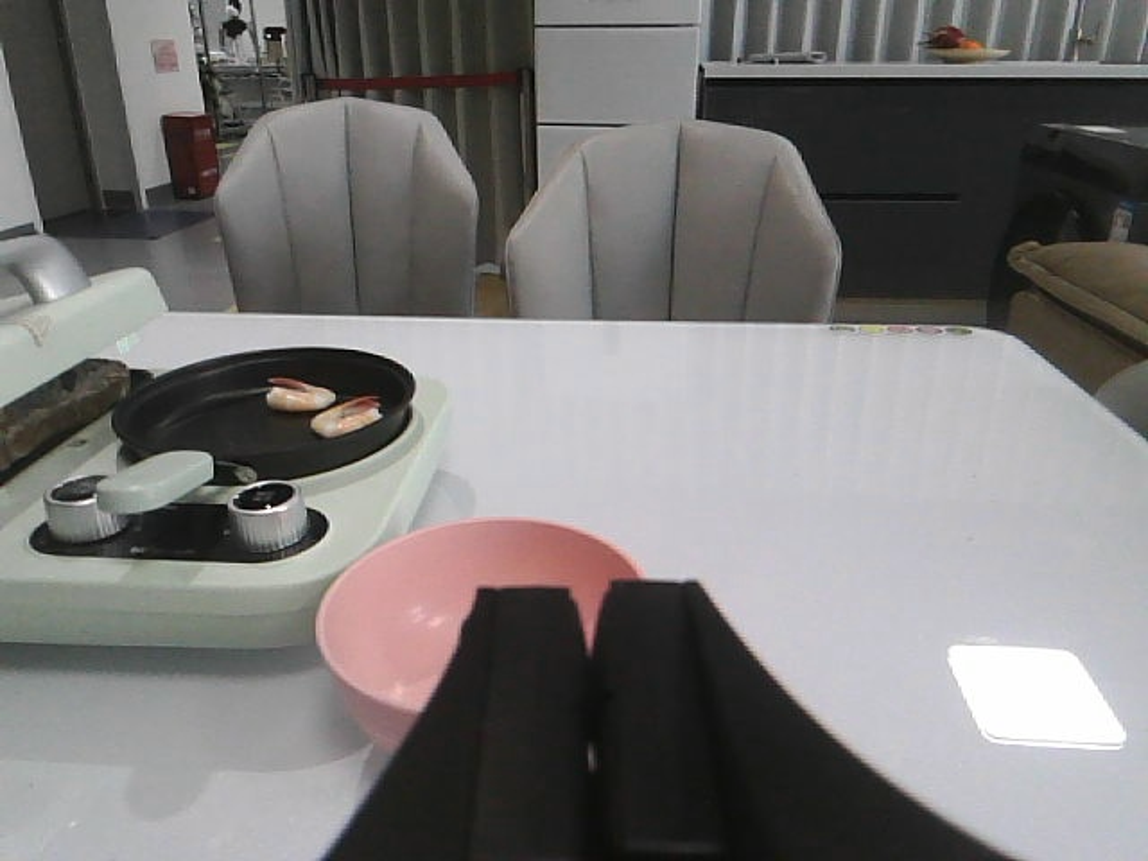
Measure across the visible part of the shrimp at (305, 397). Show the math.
Physical size ≈ 3.9 cm
Endpoints: (268, 391), (331, 402)
Size in pixels = √((331 − 268)² + (402 − 391)²) = 64 px
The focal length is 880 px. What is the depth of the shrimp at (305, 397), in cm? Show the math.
Depth = focal length × physical size / size in pixels = 880 × 3.9 / 64 = 53.6 cm
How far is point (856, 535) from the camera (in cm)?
51.5
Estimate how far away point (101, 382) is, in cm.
54.8
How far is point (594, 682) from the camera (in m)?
0.094
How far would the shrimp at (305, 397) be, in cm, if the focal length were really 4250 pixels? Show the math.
Depth = focal length × physical size / size in pixels = 4250 × 3.9 / 64 = 259.0 cm
